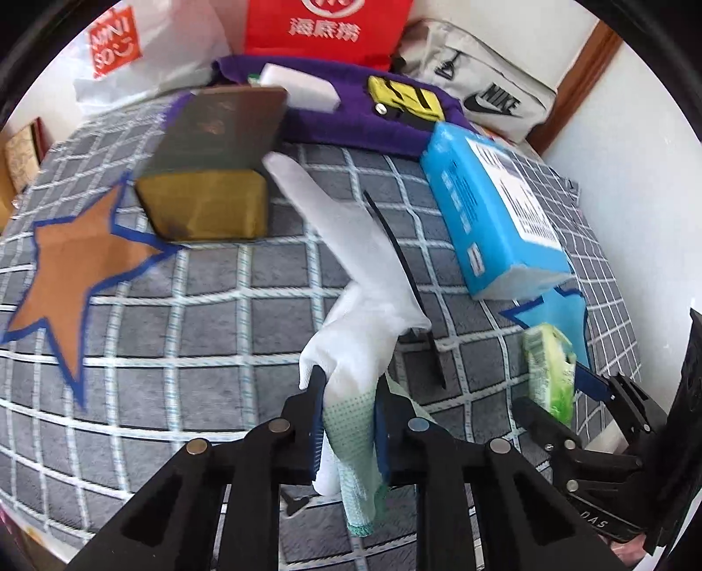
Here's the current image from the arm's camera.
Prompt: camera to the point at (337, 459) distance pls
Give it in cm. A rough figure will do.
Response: Around 10 cm.

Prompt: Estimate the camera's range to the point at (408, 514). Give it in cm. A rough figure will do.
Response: The camera is 12 cm from the point at (408, 514).

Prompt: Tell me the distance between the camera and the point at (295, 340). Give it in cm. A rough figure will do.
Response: About 15 cm from the camera.

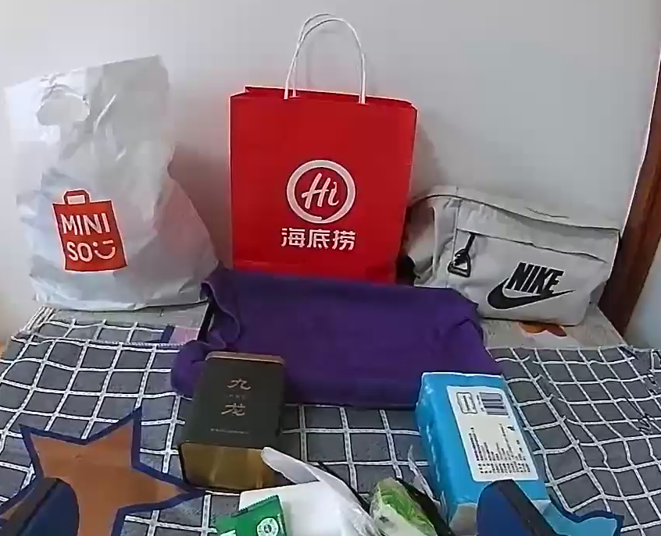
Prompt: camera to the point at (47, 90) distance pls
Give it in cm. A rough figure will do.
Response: Around 44 cm.

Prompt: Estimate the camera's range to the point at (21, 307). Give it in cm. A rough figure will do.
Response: The camera is 75 cm from the point at (21, 307).

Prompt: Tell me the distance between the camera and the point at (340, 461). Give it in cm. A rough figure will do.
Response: About 42 cm from the camera.

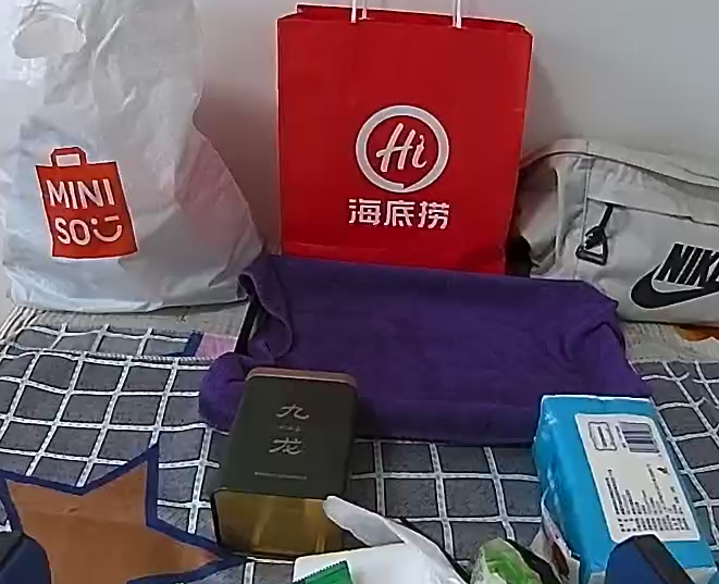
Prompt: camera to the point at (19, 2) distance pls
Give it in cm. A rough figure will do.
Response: Around 46 cm.

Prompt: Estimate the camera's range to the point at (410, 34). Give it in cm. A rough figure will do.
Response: The camera is 56 cm from the point at (410, 34).

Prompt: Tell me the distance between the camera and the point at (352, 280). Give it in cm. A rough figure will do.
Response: About 66 cm from the camera.

